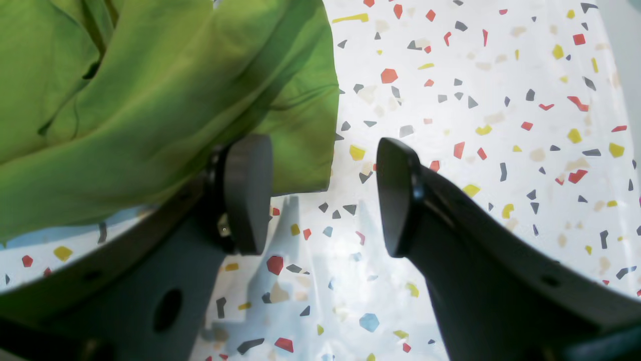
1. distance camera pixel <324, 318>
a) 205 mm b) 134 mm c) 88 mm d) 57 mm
a
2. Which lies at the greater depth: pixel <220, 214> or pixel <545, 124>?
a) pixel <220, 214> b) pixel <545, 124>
b
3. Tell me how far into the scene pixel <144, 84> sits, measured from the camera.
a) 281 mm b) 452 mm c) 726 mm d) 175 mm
d
